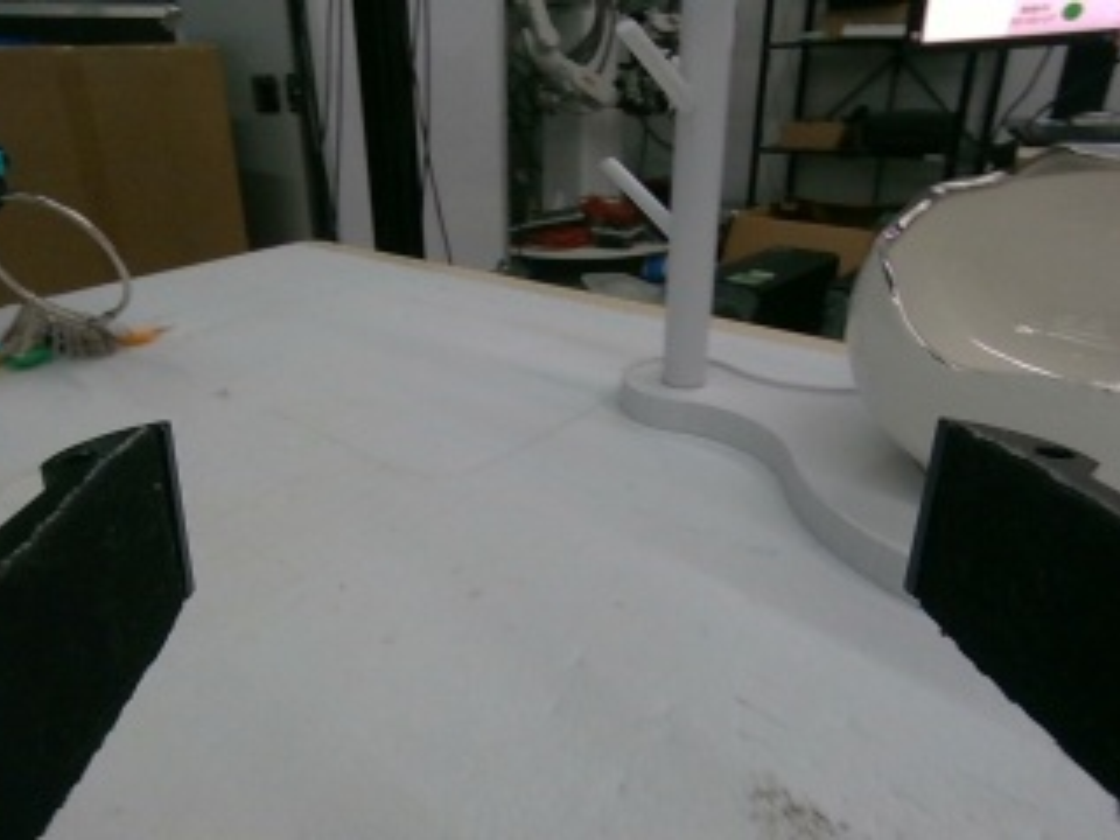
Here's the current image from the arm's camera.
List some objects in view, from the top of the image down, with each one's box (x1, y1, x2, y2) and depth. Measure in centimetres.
- black metal shelf: [746, 0, 1008, 206], 236.8 cm
- white mug tree stand: [620, 0, 924, 598], 26.3 cm
- cardboard box: [777, 119, 847, 150], 261.2 cm
- cardboard box: [721, 203, 878, 276], 231.1 cm

